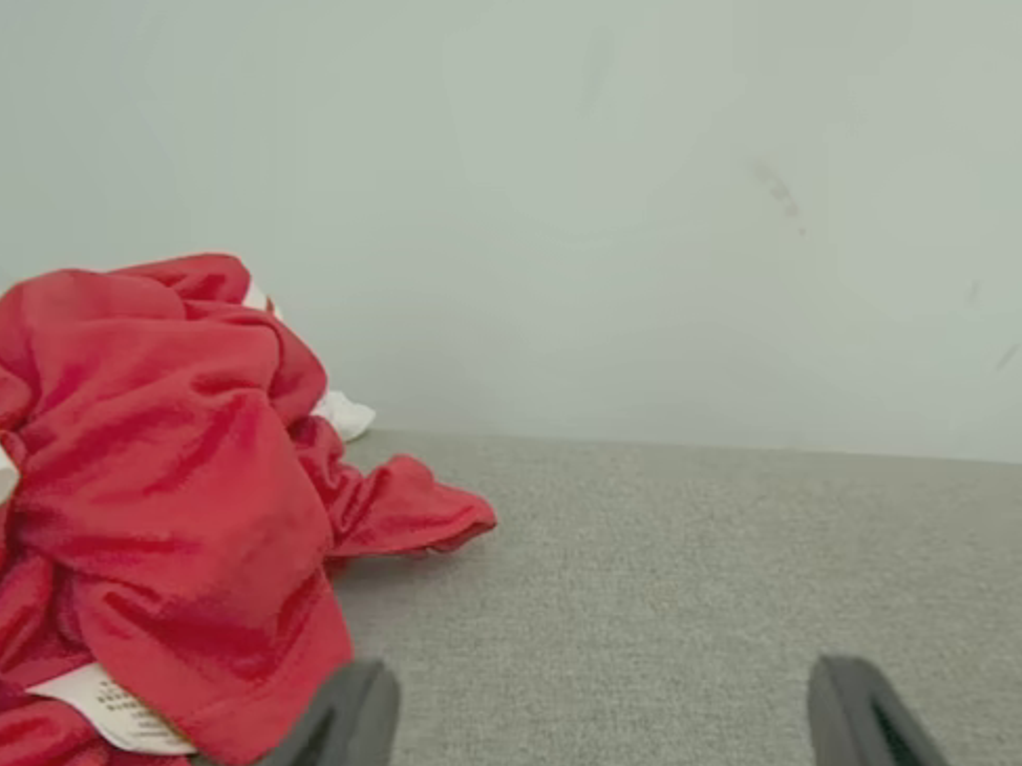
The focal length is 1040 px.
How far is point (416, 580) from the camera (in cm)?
31.1
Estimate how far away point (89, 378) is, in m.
0.256
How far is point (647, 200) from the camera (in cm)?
56.4
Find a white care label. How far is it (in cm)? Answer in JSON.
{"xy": [124, 722], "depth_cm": 22.2}
